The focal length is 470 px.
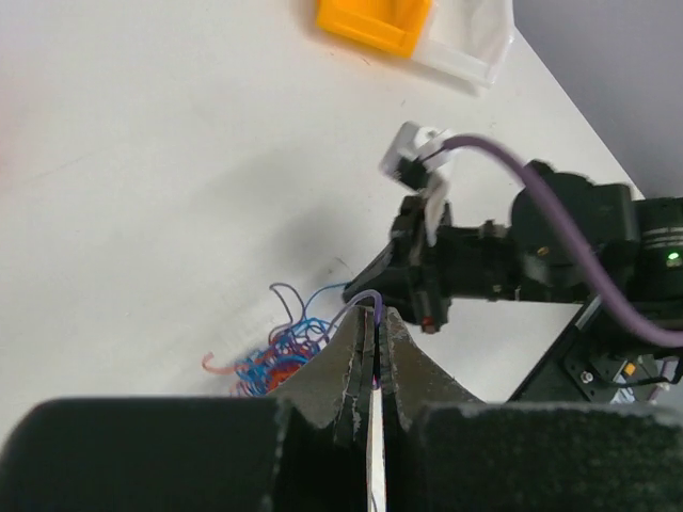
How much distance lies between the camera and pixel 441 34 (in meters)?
0.633

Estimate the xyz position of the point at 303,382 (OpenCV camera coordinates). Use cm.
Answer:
(-0.7, 2.3, 8.5)

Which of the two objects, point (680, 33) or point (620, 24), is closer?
point (680, 33)

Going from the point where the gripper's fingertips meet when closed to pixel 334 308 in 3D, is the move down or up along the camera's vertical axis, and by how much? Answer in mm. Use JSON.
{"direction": "down", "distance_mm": 34}

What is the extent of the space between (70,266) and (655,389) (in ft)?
2.251

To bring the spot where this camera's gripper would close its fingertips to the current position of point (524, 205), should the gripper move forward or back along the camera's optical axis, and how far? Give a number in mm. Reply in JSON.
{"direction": "forward", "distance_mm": 113}

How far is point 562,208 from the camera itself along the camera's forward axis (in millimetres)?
247

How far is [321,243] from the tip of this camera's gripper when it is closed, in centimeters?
33.7

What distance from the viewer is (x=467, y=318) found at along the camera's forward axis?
51.3 cm

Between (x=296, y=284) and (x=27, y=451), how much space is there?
0.431 metres

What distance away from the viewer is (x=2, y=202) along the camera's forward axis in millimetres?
402

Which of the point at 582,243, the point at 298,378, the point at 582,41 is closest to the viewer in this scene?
the point at 298,378

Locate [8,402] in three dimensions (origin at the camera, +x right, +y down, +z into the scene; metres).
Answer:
(-0.250, 0.111, 0.364)

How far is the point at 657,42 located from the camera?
60.1cm

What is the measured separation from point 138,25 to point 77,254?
25.1 cm

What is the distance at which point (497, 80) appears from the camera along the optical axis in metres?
0.643

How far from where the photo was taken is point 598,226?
0.792ft

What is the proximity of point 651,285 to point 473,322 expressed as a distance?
0.252 meters

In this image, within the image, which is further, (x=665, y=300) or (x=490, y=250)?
(x=490, y=250)

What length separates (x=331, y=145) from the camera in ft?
1.711

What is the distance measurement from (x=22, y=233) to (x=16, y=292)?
51mm

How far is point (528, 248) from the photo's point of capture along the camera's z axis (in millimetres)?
261

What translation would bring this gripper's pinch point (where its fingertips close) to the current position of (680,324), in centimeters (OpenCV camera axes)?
(21.0, 2.6, 13.0)

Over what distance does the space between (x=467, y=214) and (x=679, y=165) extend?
1.326 feet

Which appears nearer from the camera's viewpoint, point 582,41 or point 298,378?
point 298,378

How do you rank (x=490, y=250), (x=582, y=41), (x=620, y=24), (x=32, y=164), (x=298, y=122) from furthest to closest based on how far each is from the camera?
(x=582, y=41), (x=620, y=24), (x=298, y=122), (x=32, y=164), (x=490, y=250)

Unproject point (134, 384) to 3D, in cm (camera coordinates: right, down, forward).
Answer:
(-17.0, 10.7, 39.4)
